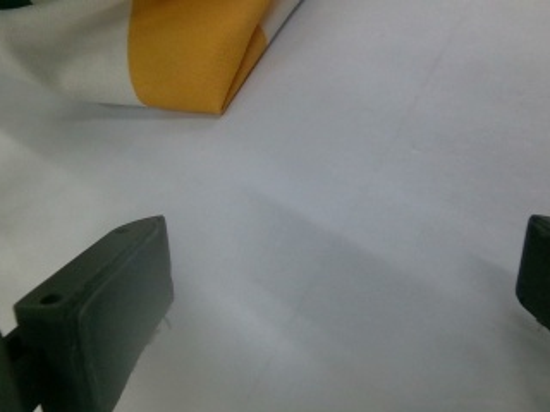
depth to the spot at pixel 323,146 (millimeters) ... 142
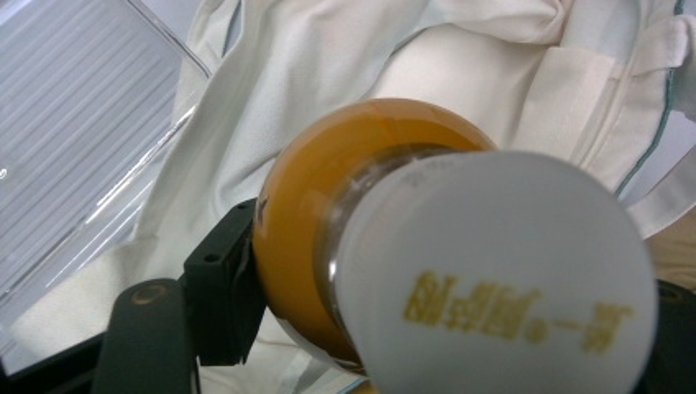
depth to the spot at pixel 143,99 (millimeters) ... 219
